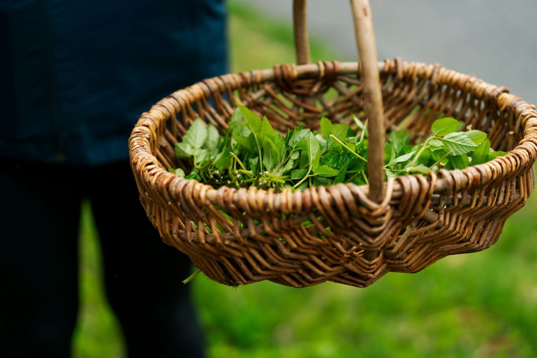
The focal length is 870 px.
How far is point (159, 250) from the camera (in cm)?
101.2
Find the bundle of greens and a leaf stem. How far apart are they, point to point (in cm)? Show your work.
Bundle of greens: at (317, 153), depth ≈ 77.9 cm
Leaf stem: at (347, 147), depth ≈ 77.5 cm
Gap in the image plane ≈ 2.7 cm
Depth gap = 77.9 − 77.5 = 0.4 cm
Distance = √(gap in the image plane² + depth gap²) = √(2.7² + 0.4²) = 2.7 cm
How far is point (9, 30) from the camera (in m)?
0.913
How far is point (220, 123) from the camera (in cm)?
91.6
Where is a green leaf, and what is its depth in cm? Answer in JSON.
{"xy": [313, 151], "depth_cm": 78.1}
